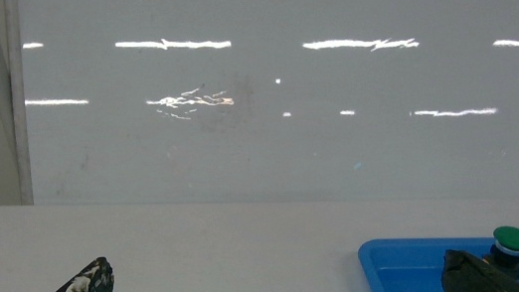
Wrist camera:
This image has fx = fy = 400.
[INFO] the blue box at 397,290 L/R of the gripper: Right.
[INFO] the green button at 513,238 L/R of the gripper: Right.
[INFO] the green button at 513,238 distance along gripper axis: 255 mm.
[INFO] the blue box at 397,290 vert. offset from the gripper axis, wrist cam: Down 271 mm.
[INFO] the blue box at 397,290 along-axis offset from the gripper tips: 259 mm.
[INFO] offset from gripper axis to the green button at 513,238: Right 275 mm; down 193 mm.
